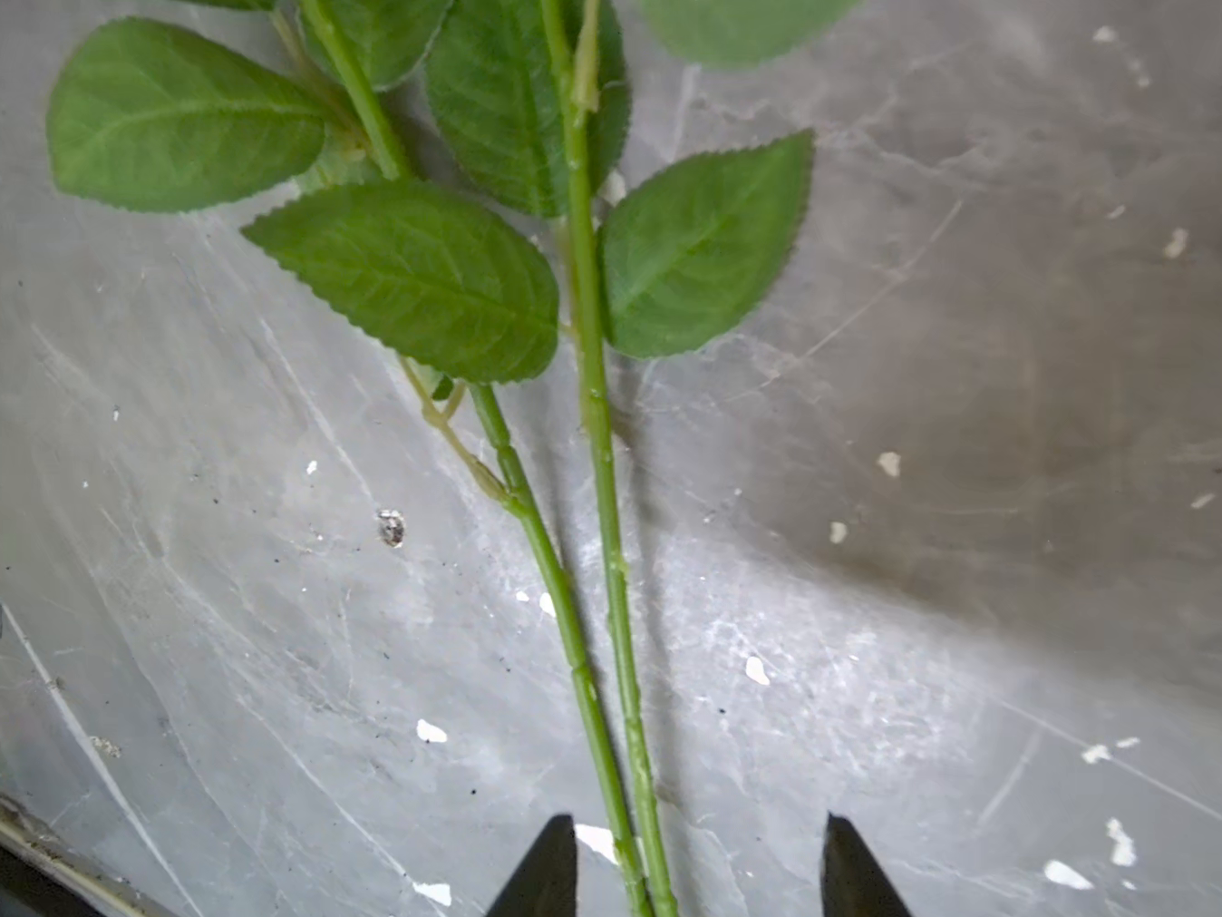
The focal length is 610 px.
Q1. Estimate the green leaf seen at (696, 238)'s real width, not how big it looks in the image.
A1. Width-wise, the green leaf seen at (696, 238) comes in at 0.041 metres.

